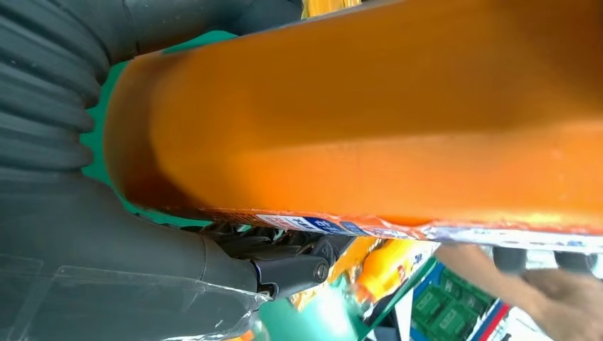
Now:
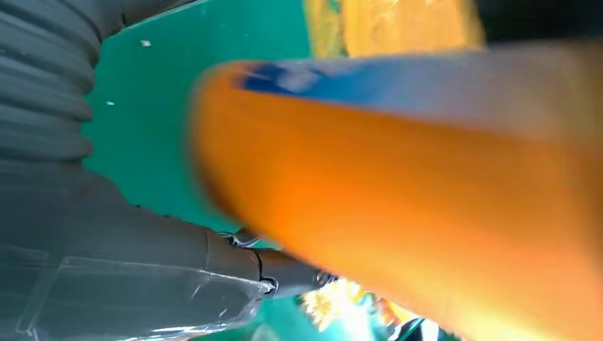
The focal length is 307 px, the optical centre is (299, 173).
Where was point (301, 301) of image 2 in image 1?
hidden
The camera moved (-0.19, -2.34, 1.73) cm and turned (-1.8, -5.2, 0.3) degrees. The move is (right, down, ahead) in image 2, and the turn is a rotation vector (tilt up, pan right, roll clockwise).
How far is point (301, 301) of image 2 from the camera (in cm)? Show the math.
In image 1: hidden, so can't triangulate
Depth ≈ 42.4 cm
